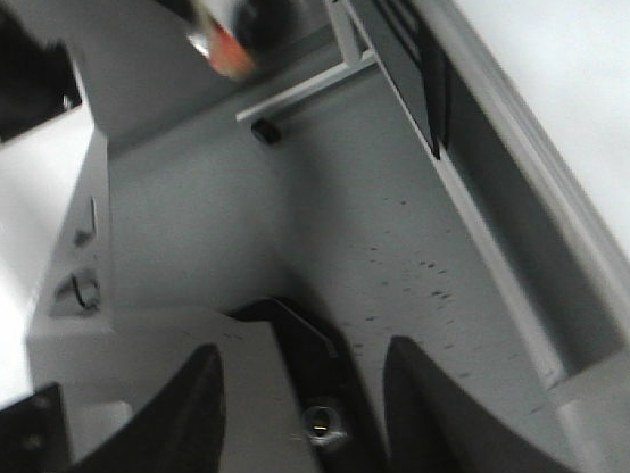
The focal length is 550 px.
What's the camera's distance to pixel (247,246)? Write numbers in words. One hundred twenty-one centimetres.
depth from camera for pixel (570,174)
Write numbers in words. Twenty-five centimetres.
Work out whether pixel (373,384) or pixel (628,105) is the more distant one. Pixel (373,384).
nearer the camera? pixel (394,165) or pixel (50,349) Pixel (50,349).
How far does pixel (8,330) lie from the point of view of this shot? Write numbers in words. Fifty-one centimetres.
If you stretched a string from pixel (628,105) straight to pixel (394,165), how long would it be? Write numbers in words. Ninety-six centimetres.
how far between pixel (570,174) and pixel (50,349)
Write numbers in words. Forty-eight centimetres.
